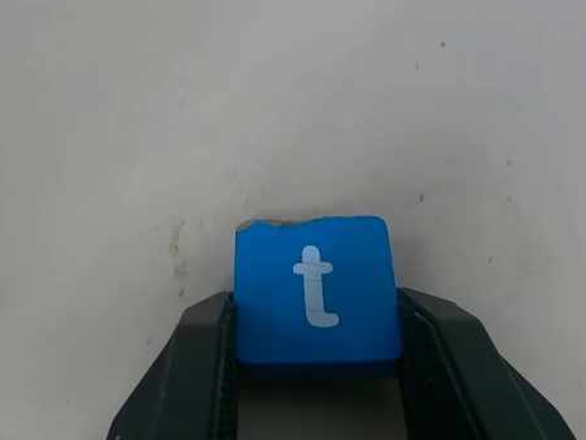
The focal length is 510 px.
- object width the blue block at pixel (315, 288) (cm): 3
